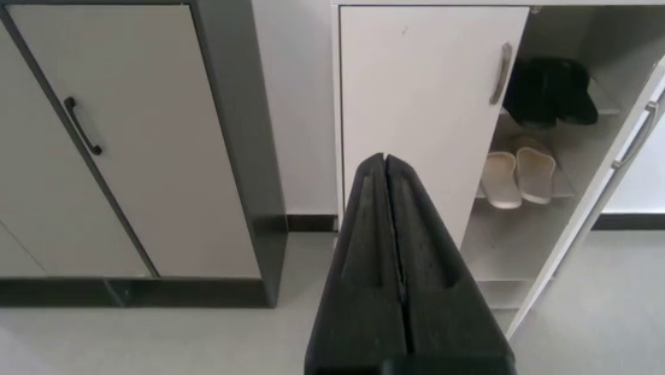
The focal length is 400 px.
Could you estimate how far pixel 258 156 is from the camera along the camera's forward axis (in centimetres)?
89.8

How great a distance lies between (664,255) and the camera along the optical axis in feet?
3.839

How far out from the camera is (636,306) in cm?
107.0

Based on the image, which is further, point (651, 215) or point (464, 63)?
point (651, 215)

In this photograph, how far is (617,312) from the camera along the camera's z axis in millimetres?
1061

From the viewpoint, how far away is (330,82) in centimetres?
94.1

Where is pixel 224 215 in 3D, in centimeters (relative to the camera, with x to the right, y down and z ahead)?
(-22.1, 5.6, 83.5)

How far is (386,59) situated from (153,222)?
0.597m

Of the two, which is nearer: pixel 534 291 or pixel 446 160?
pixel 446 160

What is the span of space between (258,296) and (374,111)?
25.65 inches

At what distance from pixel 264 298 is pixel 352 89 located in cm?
67.3

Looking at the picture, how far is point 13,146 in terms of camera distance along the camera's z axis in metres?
0.747

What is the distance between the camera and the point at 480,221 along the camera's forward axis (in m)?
1.089

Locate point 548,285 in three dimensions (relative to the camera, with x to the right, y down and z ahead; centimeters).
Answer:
(55.6, 25.1, 100.8)

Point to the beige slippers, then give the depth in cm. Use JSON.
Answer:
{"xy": [517, 174], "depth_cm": 89.3}

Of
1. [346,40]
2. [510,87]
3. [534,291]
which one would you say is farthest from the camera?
[534,291]

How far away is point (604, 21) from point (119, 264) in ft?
3.858

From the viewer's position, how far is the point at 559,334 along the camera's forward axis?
1.029 metres
